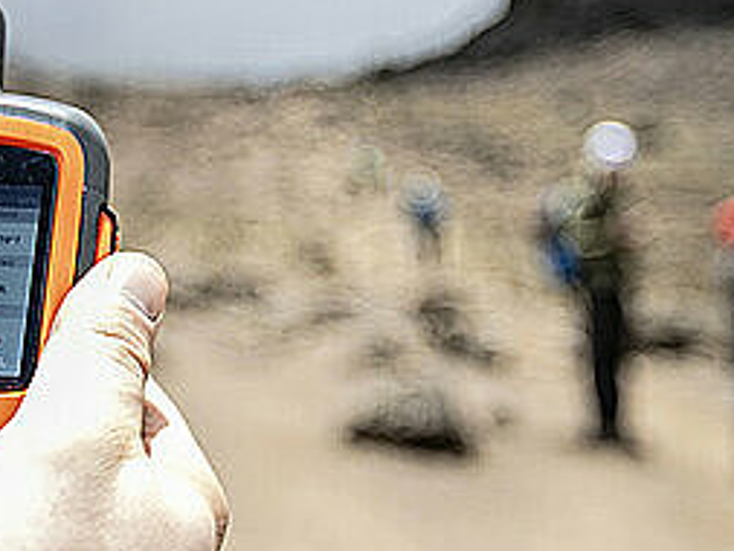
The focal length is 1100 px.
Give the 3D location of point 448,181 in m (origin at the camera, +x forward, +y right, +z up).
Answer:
(28.09, 2.02, 2.40)

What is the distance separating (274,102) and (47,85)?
24.4 feet

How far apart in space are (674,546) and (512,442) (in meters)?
1.67

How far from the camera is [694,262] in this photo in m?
22.9

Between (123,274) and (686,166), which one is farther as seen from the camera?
(686,166)

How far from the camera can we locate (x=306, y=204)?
25.0 metres

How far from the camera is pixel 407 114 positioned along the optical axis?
3667 centimetres

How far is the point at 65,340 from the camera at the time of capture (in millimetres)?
1707

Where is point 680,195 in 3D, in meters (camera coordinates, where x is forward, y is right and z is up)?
(28.08, 7.74, 2.01)

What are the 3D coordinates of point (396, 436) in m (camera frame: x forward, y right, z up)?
(6.43, 0.16, -0.93)

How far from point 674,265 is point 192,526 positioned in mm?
22132

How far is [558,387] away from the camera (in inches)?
380

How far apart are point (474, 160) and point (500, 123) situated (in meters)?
5.79

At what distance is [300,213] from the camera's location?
78.9 feet

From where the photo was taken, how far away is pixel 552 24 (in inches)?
2336

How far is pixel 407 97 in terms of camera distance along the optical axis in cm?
4126

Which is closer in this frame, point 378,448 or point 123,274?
point 123,274

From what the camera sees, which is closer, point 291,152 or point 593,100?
point 291,152

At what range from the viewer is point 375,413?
6.48m

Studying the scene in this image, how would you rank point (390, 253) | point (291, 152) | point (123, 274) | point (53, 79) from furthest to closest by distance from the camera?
point (53, 79), point (291, 152), point (390, 253), point (123, 274)

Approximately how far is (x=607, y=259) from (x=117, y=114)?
27738mm

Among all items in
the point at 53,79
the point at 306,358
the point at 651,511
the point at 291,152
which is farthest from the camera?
the point at 53,79

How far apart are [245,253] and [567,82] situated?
31.2m
